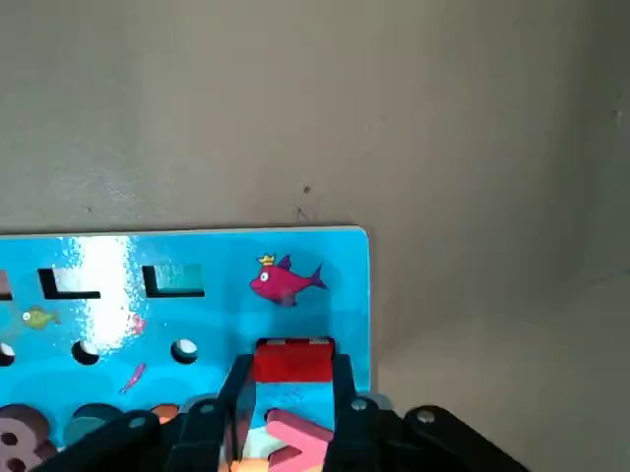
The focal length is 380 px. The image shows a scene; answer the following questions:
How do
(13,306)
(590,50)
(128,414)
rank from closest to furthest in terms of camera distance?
(128,414), (590,50), (13,306)

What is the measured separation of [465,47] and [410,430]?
0.13 meters

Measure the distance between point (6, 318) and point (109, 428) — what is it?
0.10 m

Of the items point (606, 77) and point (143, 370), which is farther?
point (143, 370)

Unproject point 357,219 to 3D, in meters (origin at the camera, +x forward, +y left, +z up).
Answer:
(0.152, -0.017, 0.007)

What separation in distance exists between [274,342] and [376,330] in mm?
44

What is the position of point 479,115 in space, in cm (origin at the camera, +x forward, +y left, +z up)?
(14.0, -6.1, 4.5)

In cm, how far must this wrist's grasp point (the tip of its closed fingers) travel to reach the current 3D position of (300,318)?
2.1

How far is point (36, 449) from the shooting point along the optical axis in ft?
0.57

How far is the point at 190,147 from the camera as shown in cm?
14.7

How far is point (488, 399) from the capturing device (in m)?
0.17

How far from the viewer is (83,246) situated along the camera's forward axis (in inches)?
6.10

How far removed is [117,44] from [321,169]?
88mm

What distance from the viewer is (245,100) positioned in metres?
0.14

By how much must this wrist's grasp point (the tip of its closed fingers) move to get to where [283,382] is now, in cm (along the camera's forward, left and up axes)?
(-0.2, 0.5, -0.4)

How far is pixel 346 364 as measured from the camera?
136mm

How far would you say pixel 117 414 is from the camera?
0.562 ft

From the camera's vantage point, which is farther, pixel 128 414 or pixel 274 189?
pixel 274 189

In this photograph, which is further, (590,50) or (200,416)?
(590,50)

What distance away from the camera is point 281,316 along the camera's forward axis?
16.0 centimetres

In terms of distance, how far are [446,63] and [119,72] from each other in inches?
4.73

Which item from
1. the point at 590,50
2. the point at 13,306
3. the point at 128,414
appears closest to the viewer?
the point at 128,414

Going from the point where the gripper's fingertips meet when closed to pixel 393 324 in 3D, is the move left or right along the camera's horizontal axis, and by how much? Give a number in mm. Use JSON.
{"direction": "right", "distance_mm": 41}

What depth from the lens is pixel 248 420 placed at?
0.13 meters

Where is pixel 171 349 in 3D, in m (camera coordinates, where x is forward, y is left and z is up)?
(0.167, 0.063, -0.049)

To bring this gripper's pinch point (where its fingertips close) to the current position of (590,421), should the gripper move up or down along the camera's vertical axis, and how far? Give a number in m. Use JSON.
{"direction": "down", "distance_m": 0.029}
